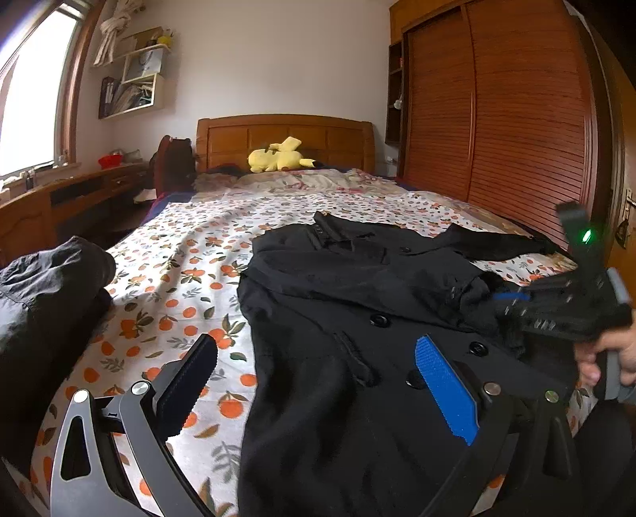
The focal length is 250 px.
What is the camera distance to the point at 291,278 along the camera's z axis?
0.363 meters

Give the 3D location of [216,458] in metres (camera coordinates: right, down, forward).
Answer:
(-0.071, 0.135, 0.122)

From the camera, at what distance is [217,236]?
0.581 meters

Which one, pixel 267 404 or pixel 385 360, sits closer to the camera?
pixel 267 404

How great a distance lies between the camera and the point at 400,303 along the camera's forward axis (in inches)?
12.41

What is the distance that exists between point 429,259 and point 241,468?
1.629 feet

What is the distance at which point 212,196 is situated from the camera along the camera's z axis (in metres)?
1.144

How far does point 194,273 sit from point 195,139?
180.1cm

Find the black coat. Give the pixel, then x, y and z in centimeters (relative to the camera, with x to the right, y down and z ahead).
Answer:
(358, 318), at (5.3, 6.5, 30.1)

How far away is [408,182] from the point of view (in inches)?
66.52

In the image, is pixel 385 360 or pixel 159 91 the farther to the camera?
pixel 159 91

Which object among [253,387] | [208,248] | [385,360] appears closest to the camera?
[253,387]

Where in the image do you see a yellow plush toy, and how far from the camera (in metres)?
[278,159], 1.624 metres

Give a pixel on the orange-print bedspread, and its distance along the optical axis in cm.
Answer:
(179, 278), 38.5 cm

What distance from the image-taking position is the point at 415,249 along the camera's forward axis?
0.528 metres

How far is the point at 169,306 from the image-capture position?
1.024ft

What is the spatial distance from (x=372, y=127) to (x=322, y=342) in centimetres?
218.5

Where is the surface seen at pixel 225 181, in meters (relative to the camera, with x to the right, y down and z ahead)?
(-0.592, -0.558, 1.457)

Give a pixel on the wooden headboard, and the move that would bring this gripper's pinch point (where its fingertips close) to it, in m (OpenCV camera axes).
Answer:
(286, 131), offset (-0.237, -1.122, 1.611)

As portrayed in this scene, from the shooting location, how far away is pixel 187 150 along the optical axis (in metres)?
1.371

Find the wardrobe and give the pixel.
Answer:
(517, 119)

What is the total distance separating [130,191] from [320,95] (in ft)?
5.556
